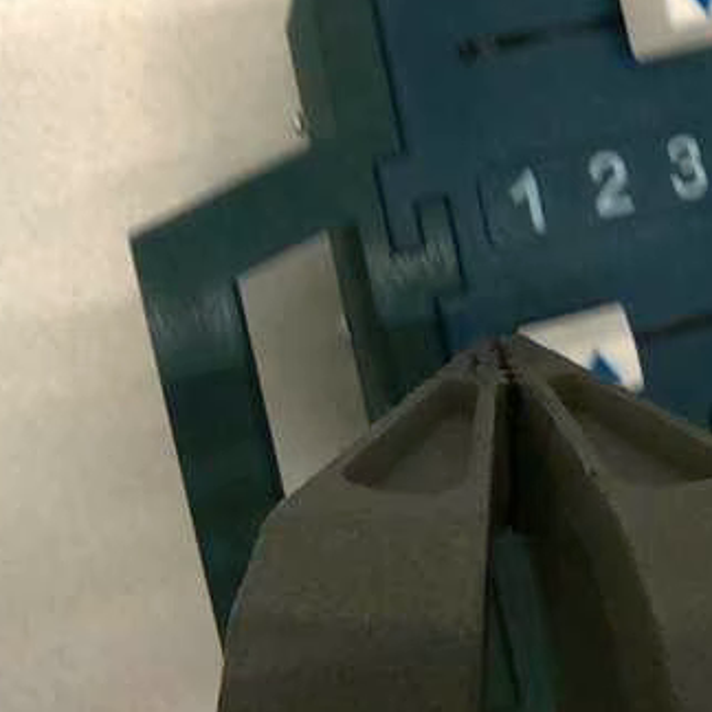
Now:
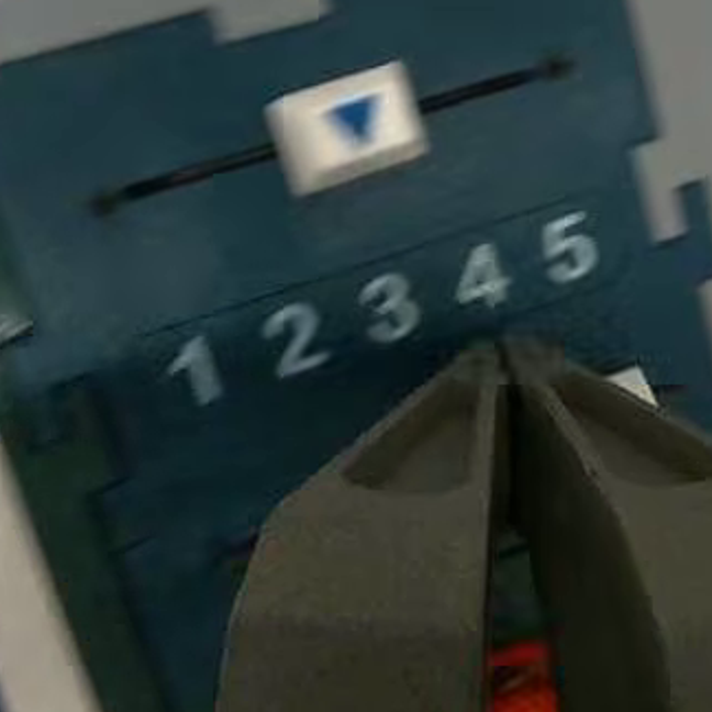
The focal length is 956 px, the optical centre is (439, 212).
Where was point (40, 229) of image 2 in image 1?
[419, 67]
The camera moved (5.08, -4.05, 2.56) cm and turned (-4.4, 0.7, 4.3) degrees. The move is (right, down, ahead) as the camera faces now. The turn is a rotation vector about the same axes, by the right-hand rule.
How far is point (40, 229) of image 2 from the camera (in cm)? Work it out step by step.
In image 1: (419, 67)
Lens distortion: small
Corrected for the turn = (419, 67) rotated by (4.4, -0.7, -4.3) degrees = (393, -7)
Disparity in x = 393 - 40 = 353 px
Pixels from centre = 393 - 439 = -46 px
Depth = (focal length * move right - pixels from centre * move ahead) / disparity = (956 * 5.08 - (-46) * 2.56) / 353 = (4856.48 - (-117.76)) / 353 = 4974.24 / 353 = 14.1 cm
